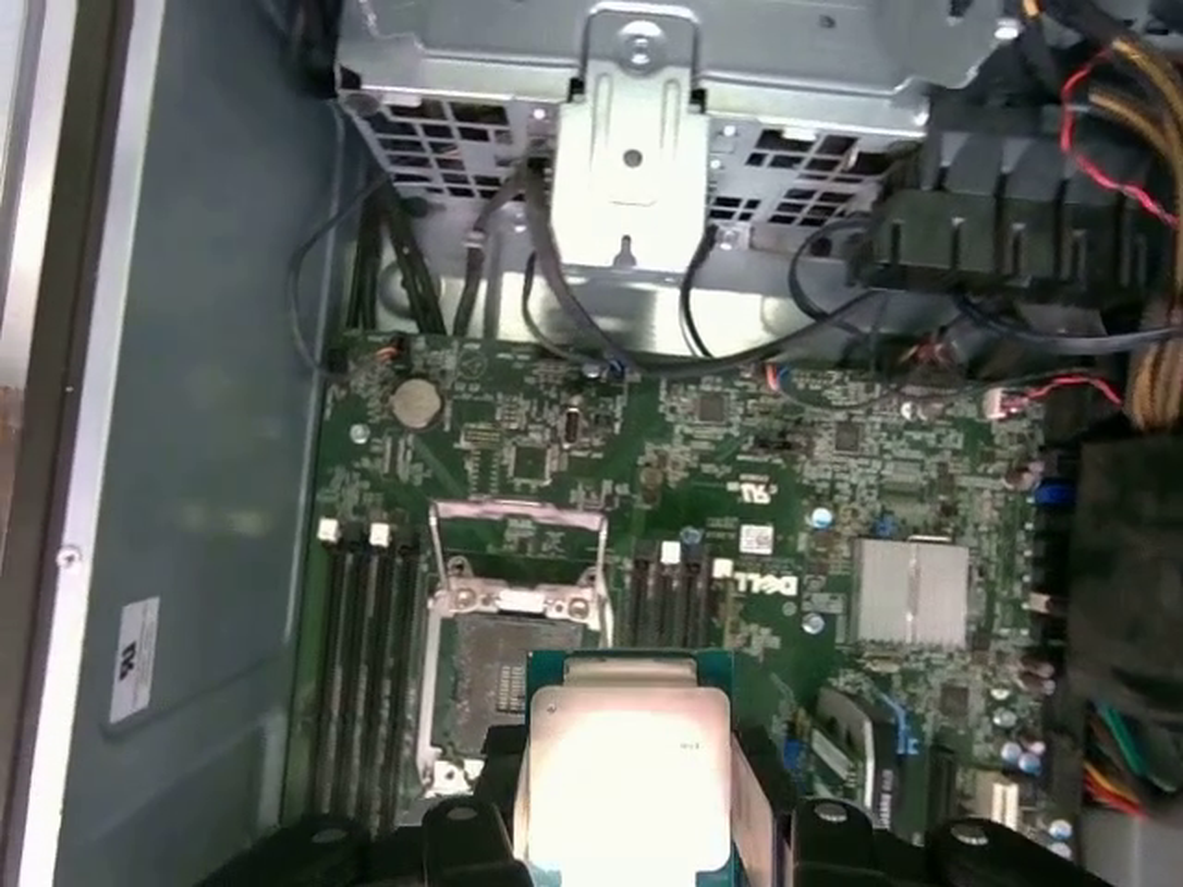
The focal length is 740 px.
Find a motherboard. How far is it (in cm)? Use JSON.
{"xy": [520, 499], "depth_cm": 30.6}
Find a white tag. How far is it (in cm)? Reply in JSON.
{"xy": [137, 623], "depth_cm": 19.1}
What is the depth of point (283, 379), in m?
0.272
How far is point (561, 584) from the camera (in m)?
0.297
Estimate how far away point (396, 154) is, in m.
0.283
